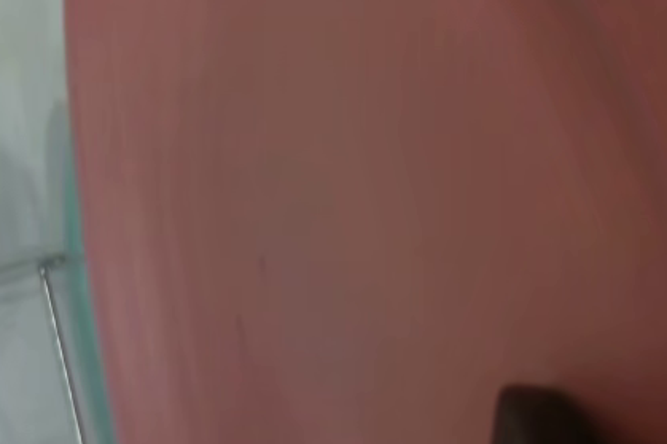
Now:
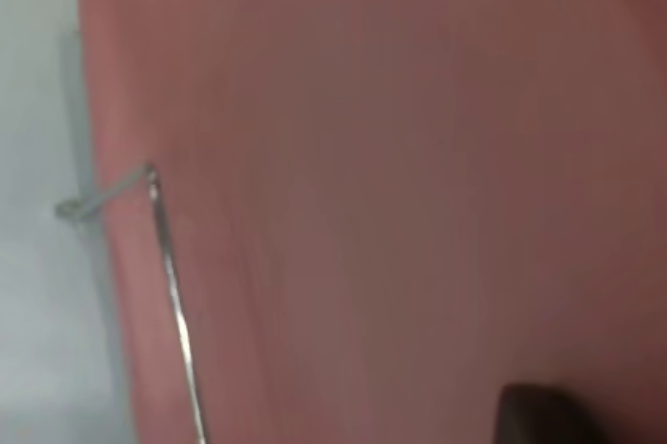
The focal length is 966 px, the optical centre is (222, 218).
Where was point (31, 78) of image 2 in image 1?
out of view
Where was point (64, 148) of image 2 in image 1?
out of view
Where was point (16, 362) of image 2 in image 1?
out of view
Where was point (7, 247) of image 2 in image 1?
out of view
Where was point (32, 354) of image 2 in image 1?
out of view
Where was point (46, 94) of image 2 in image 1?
out of view
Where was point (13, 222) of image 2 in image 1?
out of view
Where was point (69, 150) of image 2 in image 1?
out of view
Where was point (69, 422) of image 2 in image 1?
out of view
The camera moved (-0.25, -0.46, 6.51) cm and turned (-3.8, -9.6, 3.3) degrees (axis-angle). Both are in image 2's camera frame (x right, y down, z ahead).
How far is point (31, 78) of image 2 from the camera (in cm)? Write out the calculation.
Match in image 1: out of view, so can't triangulate
Depth by eye: about 28.3 cm
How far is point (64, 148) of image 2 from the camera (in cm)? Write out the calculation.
Match in image 1: out of view, so can't triangulate
Depth by eye: about 28.1 cm
